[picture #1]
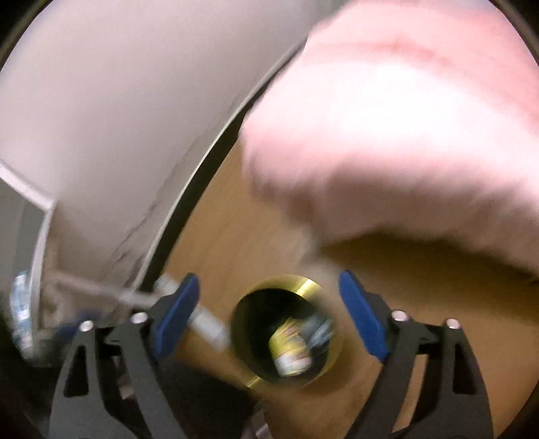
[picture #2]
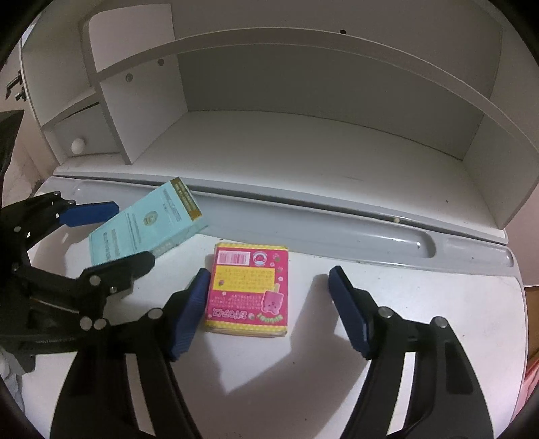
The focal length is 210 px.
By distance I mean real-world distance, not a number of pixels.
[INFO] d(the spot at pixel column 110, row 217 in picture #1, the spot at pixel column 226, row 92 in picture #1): 97.6 cm
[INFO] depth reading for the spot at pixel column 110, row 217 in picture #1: 77.4 cm
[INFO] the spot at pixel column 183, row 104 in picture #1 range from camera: 88.8 cm
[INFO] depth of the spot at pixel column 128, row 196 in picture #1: 83.2 cm
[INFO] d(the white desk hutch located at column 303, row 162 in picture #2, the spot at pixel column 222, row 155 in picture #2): 8.8 cm
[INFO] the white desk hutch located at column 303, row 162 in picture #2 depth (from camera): 20.6 cm
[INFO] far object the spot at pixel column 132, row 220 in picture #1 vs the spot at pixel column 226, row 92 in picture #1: The spot at pixel column 226, row 92 in picture #1
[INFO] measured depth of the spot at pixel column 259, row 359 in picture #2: 11.0 cm
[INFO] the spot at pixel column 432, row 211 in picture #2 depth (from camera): 17.1 cm
